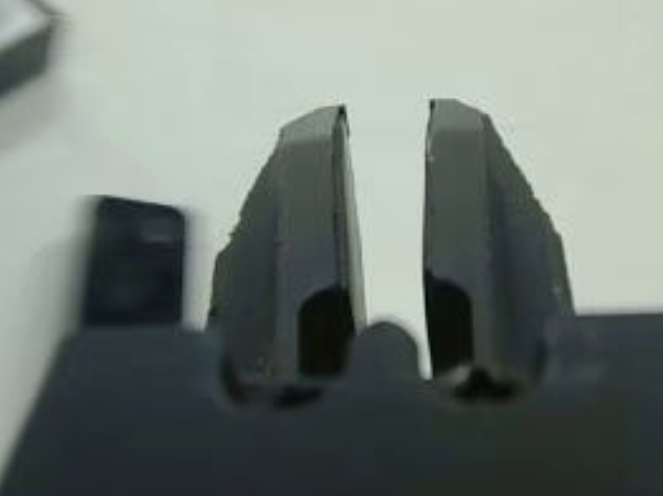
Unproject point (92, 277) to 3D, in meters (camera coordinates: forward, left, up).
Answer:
(0.186, 0.056, -0.006)

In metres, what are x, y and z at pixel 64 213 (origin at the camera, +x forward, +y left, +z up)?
(0.208, 0.071, 0.010)

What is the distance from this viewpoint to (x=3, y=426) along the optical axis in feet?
0.577

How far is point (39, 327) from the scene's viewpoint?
0.190m

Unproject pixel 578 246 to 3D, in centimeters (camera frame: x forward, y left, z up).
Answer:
(28.3, -9.5, 0.0)

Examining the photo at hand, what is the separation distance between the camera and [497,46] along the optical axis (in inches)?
13.31

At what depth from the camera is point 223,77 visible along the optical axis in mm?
257

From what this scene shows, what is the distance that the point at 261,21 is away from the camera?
0.281 m

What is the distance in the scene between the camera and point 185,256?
19.7cm

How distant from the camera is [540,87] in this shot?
0.334m

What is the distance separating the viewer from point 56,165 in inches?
8.44

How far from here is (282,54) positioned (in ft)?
0.901
